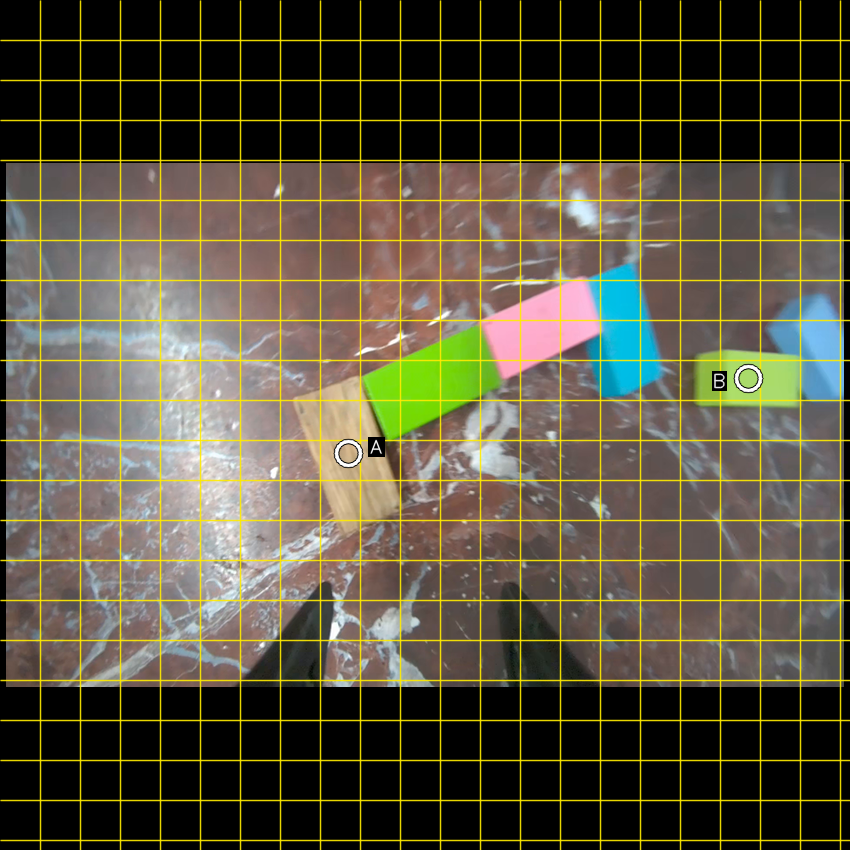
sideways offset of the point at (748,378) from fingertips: right 0.195m
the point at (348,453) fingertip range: 0.059m
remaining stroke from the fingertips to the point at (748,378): 0.105m
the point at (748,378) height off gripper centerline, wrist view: up 0.034m
